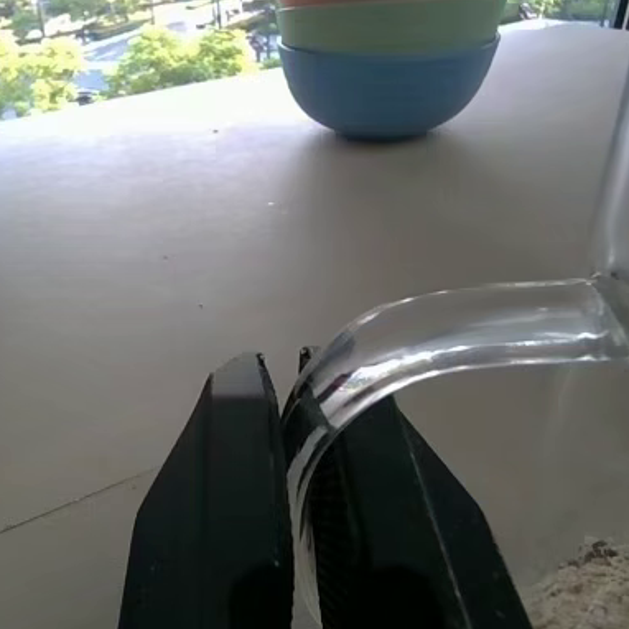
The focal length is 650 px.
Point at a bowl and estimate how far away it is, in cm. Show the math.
Position in the image: (371, 97)
Edge pixels: (292, 93), (479, 86)
Size in pixels = sqrt((479 - 292)^2 + (93 - 86)^2) = 187 px
Real size: about 11.2 cm
Distance = focal length * real size / size in pixels = 650 * 11.2 / 187 = 38.9 cm
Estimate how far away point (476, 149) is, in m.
0.380
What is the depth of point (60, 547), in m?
0.151
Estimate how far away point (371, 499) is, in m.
0.065
